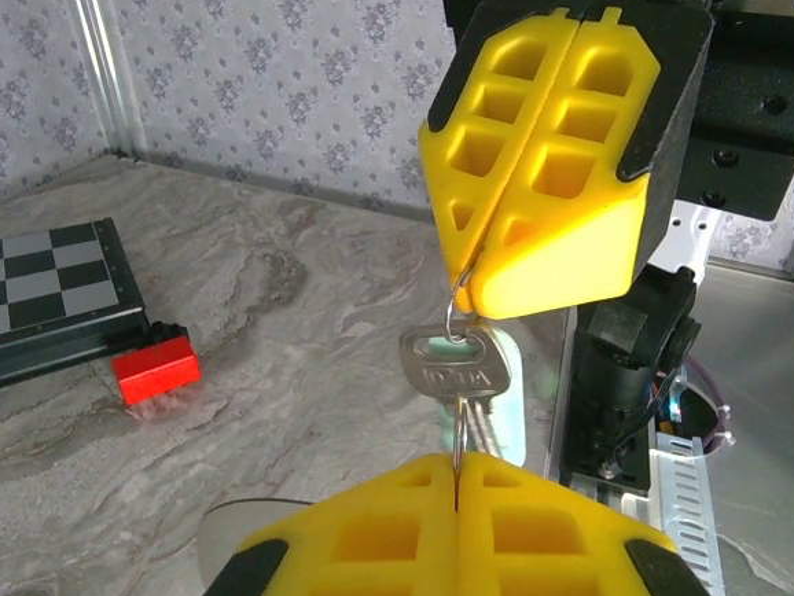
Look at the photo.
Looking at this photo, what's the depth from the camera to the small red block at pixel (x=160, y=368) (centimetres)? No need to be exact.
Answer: about 44 cm
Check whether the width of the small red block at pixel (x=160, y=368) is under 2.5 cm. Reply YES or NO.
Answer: NO
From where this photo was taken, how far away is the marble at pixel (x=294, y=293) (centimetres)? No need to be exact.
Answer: about 58 cm
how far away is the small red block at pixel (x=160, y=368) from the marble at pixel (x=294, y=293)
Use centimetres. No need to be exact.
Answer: about 17 cm
